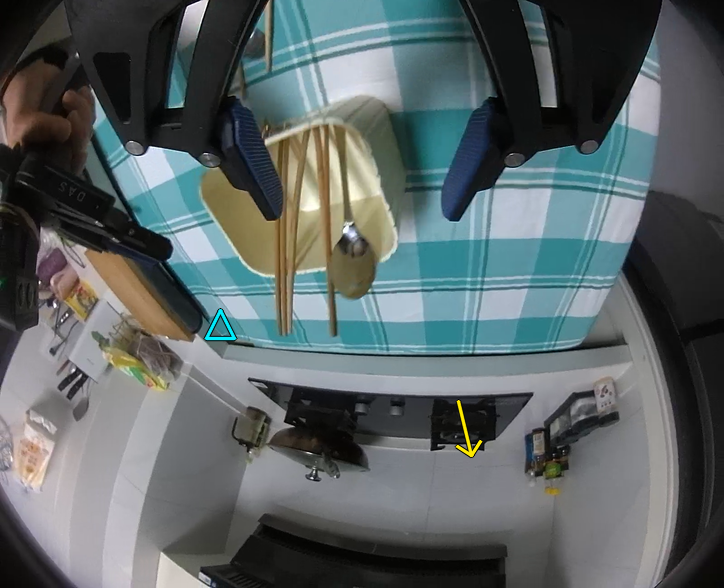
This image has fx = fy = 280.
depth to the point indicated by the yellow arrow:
85.2 cm
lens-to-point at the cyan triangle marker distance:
63.9 cm
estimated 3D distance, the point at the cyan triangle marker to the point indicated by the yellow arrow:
95.3 cm
